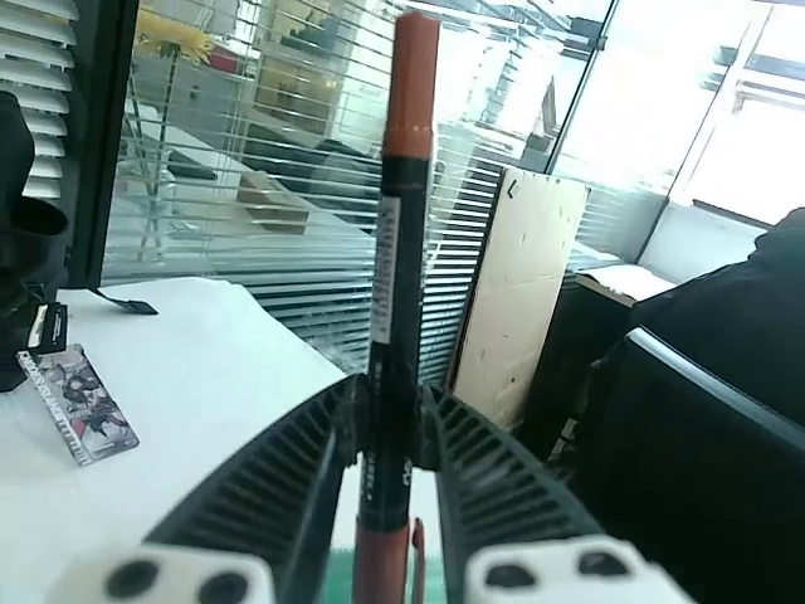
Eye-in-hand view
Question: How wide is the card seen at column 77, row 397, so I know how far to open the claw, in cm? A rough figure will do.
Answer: roughly 4 cm

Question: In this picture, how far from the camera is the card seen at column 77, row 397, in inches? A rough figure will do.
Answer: Maybe 17 in.

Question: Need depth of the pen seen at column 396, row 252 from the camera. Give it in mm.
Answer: It's 124 mm away.

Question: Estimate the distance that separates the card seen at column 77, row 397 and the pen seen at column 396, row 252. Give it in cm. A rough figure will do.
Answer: Around 40 cm, point to point.

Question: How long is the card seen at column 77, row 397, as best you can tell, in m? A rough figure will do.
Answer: Roughly 0.09 m at its longest.

